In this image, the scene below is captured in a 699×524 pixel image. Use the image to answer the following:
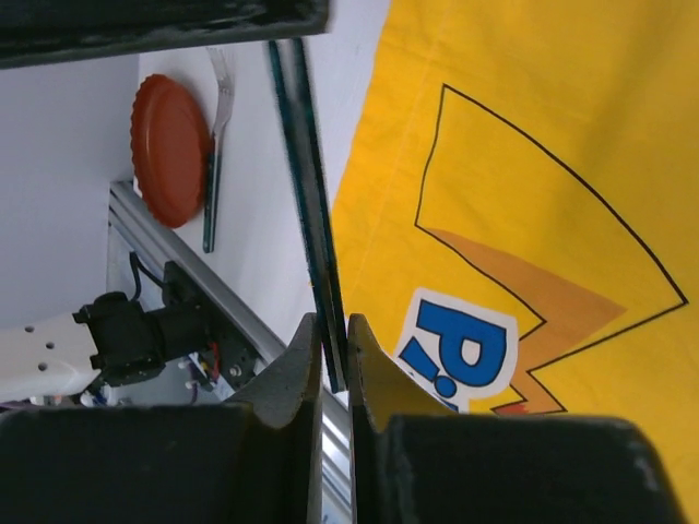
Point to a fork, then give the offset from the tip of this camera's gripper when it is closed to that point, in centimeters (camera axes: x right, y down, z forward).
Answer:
(216, 142), offset (-13.2, -14.6, 28.7)

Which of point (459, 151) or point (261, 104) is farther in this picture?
point (261, 104)

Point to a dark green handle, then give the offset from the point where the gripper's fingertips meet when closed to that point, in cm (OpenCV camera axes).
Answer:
(310, 207), offset (-0.6, -3.4, -4.5)

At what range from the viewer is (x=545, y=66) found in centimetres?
22.0

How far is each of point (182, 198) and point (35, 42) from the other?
1.531 feet

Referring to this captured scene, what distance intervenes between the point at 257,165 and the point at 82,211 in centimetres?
41.3

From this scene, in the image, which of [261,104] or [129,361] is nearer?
[261,104]

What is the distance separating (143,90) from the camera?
49.3 centimetres

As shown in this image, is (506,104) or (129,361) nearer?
(506,104)

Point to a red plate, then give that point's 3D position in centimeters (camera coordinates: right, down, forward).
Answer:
(168, 147), at (-21.7, -14.2, 51.2)

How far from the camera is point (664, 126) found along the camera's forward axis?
0.191 meters

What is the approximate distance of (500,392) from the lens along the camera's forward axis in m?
0.273

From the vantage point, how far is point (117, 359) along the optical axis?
40.8cm

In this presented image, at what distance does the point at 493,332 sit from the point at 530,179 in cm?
9.6

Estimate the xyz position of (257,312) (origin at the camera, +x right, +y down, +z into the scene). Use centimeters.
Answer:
(-9.7, 5.0, 45.2)

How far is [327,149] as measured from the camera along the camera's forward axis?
0.337 metres

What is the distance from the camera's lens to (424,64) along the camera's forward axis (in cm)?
26.6

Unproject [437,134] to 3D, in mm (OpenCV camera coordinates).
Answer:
(55, -83, 269)

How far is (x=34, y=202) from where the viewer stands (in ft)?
1.980

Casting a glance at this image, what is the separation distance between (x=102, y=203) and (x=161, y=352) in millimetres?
346
